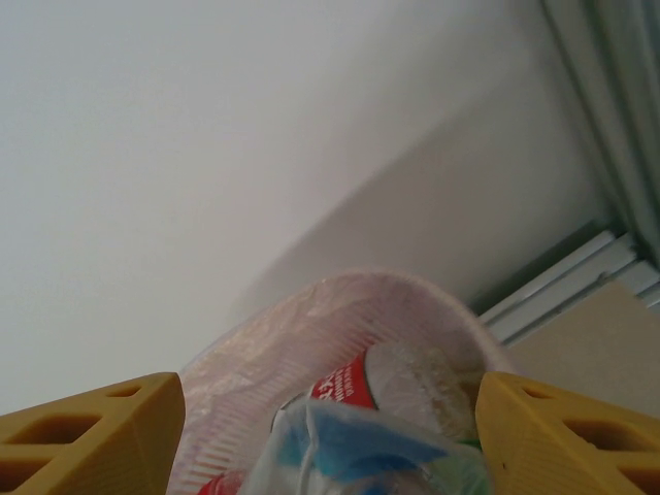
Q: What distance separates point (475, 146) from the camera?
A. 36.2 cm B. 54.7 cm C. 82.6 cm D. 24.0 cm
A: A
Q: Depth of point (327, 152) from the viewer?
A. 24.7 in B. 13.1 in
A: B
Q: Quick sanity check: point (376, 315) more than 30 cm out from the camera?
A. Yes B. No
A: B
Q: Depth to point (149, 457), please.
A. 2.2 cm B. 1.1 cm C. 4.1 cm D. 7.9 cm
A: D
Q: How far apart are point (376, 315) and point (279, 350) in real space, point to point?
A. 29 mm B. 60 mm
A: B
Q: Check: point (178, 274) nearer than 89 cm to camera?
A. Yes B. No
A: A
